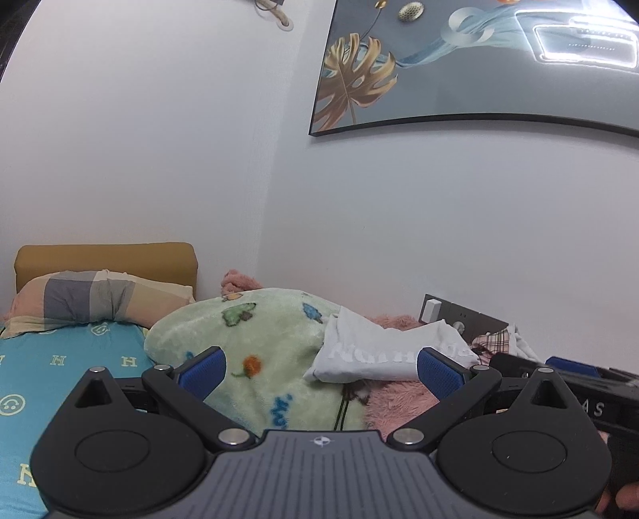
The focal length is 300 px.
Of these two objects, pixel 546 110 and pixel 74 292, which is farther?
pixel 74 292

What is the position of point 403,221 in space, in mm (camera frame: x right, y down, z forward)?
(256, -183, 911)

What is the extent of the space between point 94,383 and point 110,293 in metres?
0.968

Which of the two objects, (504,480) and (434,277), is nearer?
(504,480)

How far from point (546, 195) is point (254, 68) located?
1473 mm

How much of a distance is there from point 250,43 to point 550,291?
1.728 metres

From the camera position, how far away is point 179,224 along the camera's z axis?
1283 mm

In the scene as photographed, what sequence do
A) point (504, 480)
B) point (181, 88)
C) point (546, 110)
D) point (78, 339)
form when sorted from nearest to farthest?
point (504, 480) < point (546, 110) < point (78, 339) < point (181, 88)

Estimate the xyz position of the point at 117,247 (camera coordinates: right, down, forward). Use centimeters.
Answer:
(-89.7, -13.6, 107.3)

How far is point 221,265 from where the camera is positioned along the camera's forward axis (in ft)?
4.836

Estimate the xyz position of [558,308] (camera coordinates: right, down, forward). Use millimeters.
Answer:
(571, 72, 549)

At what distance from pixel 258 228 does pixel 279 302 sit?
93.0cm

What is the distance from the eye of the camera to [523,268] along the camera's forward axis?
0.626 m

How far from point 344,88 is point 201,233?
36.87 inches

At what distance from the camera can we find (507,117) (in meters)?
0.586

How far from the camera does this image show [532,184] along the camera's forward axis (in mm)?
589

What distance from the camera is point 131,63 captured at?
2.884ft

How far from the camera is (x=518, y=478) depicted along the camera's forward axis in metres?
0.039

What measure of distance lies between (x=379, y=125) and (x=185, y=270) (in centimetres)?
100.7

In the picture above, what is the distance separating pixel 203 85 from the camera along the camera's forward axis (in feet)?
3.767

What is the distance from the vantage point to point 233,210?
56.89 inches

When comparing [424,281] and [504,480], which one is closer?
[504,480]

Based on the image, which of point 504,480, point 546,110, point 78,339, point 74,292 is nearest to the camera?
point 504,480
